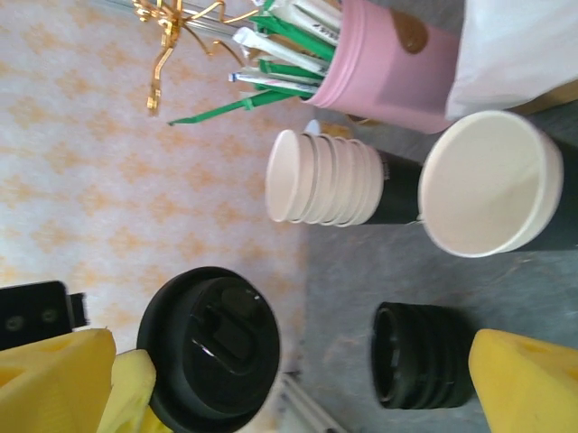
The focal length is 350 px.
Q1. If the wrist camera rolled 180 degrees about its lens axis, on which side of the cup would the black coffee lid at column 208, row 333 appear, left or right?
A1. right

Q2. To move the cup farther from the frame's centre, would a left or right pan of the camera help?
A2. left

